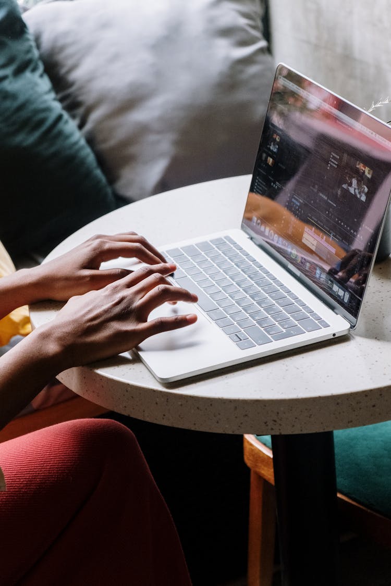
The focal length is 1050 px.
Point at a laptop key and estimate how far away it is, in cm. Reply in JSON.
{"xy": [198, 292], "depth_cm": 129.7}
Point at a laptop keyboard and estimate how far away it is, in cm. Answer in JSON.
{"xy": [241, 294], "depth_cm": 127.6}
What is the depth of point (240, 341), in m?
1.180
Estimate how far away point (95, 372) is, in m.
1.184
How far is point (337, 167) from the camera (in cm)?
122.9
